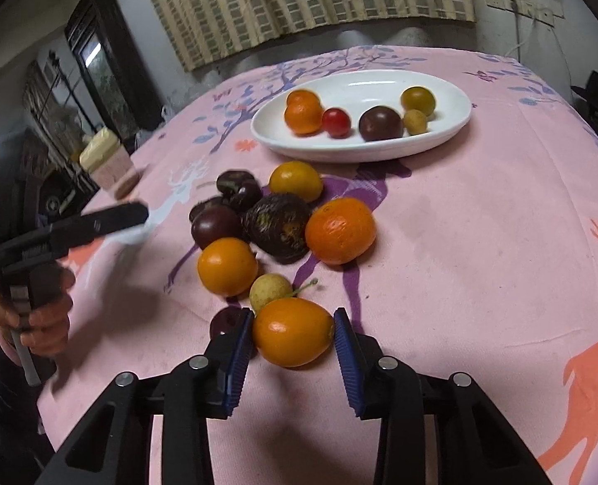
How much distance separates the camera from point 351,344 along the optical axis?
0.292 feet

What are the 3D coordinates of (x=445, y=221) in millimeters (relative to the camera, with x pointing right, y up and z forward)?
(98, 15, 150)

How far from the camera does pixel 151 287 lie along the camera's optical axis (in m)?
0.195

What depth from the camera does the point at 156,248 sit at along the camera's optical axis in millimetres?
230

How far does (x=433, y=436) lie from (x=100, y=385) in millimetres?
237

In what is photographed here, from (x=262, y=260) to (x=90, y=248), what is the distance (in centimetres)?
31.5

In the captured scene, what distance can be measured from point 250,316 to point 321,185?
116mm

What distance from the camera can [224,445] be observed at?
0.321ft

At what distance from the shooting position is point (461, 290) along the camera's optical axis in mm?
117

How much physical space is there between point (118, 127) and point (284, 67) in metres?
1.564

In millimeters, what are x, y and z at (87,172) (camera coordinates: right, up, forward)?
(-358, 124, 310)

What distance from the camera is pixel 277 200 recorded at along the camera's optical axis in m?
0.157

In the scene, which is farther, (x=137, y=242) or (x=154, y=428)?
(x=137, y=242)

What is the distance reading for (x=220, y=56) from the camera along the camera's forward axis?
3.182ft

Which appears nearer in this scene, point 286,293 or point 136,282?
point 286,293

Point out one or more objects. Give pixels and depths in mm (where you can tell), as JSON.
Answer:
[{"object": "orange fruit", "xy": [293, 332], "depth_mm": 104}, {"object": "small yellow fruit", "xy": [270, 292], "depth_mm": 136}, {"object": "pale lid", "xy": [100, 148], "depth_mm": 300}, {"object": "white oval plate", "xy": [375, 90], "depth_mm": 304}, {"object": "dark fruit", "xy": [227, 323]}]

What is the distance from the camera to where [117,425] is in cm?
4.1

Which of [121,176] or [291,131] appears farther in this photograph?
[121,176]
